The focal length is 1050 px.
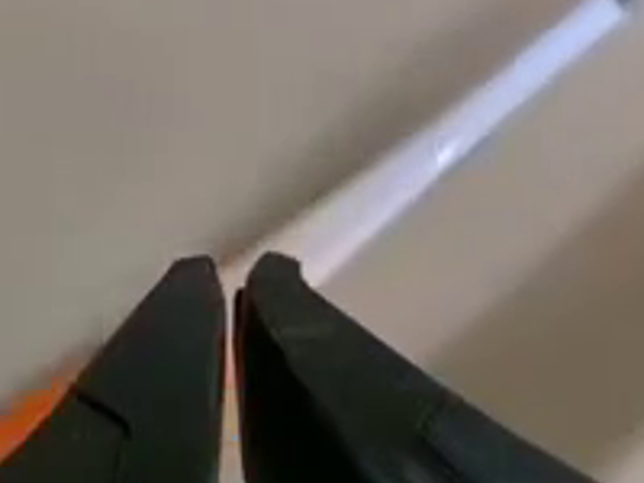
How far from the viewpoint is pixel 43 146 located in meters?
0.120

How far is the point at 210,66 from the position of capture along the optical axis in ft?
0.411

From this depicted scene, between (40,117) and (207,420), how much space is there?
0.059 m

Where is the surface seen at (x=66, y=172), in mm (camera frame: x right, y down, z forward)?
(-30, -8, 122)

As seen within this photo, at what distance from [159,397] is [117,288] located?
0.183 feet

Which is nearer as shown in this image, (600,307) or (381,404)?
(381,404)

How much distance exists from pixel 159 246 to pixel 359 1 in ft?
0.128

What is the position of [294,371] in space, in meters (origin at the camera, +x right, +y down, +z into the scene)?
(-0.002, 0.010, 0.080)

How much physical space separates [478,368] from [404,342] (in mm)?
11

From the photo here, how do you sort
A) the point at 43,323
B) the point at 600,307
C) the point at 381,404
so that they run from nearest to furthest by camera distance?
the point at 381,404, the point at 43,323, the point at 600,307

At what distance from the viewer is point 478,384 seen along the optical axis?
14.7 cm

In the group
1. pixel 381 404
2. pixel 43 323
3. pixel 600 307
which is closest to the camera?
pixel 381 404

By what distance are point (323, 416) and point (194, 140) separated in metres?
0.061

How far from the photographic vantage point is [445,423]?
73 mm

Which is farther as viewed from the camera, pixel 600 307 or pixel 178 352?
pixel 600 307

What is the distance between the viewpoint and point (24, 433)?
12.7cm

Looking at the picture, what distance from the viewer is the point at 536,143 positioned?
14.5 cm

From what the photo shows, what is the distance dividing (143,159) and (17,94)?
17 millimetres

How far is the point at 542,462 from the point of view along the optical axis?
0.069 m

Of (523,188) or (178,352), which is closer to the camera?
(178,352)

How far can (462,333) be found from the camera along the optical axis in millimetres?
150

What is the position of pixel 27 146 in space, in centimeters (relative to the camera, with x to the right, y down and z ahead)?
(-3.4, -1.1, 11.9)

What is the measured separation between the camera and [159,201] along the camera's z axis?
127 millimetres
